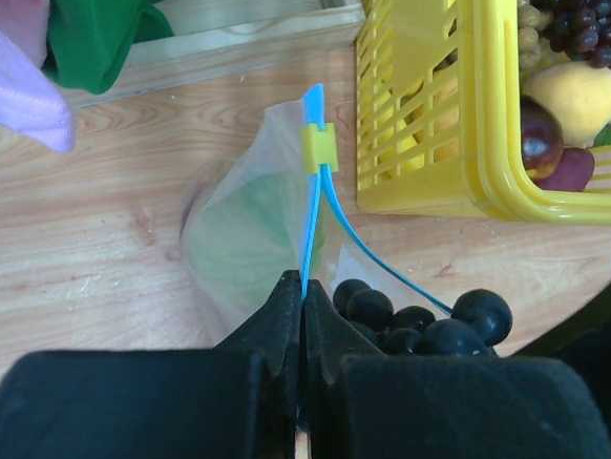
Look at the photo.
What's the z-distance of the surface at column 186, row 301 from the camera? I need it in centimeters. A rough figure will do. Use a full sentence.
Seen from the camera, the surface at column 186, row 301 lies at a depth of 35 centimeters.

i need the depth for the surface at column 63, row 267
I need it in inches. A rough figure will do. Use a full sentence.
From the lens, the surface at column 63, row 267 is about 13 inches away.

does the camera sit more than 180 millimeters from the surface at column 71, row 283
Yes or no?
Yes

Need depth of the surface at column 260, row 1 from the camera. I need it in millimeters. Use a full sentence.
The distance from the camera to the surface at column 260, row 1 is 383 millimeters.

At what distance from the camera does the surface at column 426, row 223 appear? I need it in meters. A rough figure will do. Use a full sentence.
The camera is separated from the surface at column 426, row 223 by 0.41 meters.

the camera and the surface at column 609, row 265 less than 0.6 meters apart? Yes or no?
Yes

